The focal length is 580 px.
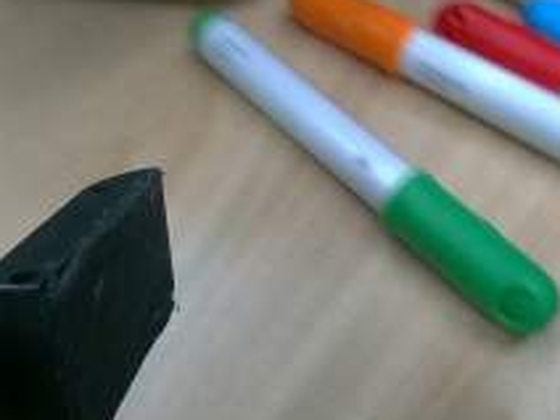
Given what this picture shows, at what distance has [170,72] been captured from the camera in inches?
7.63

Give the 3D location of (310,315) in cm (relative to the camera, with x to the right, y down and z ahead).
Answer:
(0.8, 2.7, 14.4)

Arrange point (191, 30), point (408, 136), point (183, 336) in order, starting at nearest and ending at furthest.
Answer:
point (183, 336)
point (408, 136)
point (191, 30)

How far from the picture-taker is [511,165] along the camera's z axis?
159mm

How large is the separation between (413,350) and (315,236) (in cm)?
4.0

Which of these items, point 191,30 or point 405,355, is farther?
point 191,30

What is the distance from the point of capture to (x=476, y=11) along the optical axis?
0.170 meters

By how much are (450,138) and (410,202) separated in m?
0.037

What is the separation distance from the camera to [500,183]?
0.156m

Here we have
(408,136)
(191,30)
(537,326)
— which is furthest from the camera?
(191,30)

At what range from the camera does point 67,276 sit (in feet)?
0.230

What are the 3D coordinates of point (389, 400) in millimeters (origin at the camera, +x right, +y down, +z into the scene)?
(26, 44, 131)

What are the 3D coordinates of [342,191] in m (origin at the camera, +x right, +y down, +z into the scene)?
(0.018, -0.005, 0.162)

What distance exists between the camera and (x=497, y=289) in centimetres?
12.7

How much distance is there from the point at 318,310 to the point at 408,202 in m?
0.035

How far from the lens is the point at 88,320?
0.074 meters

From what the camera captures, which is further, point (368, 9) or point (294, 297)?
point (368, 9)

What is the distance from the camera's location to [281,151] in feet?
0.563

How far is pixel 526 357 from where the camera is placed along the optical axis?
0.429 ft

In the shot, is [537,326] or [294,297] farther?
[294,297]

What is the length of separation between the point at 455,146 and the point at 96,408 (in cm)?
12.5

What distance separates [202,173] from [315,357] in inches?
2.55

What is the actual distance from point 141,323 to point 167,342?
0.200 feet
